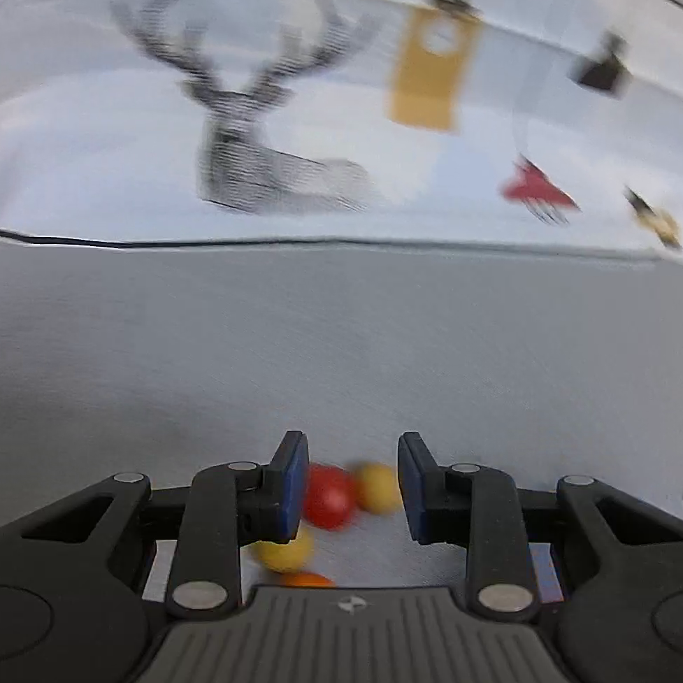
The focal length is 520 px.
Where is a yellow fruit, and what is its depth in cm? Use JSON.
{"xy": [379, 493], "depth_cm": 24.9}
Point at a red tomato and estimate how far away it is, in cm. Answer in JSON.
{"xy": [333, 493], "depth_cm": 24.0}
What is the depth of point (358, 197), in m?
0.36
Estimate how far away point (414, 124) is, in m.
0.41
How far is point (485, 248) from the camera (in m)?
0.37
